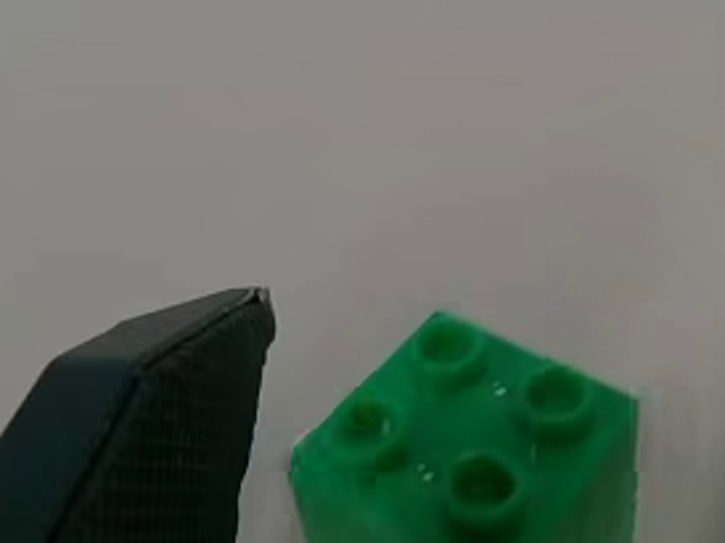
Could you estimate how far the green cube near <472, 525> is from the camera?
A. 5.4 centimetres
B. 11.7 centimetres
B. 11.7 centimetres
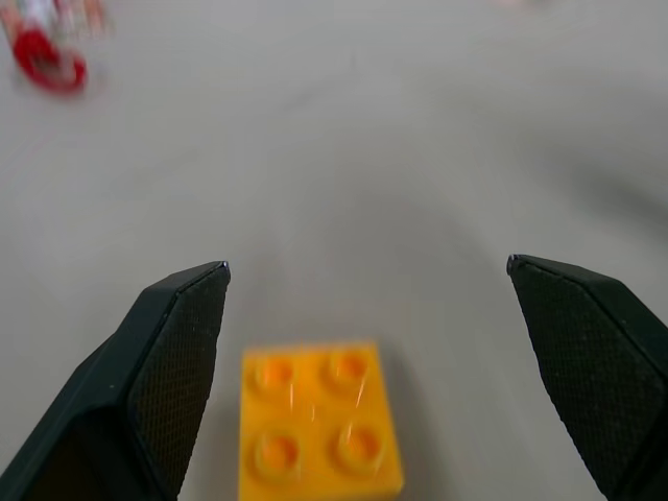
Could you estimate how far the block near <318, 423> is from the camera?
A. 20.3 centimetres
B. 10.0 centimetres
B. 10.0 centimetres
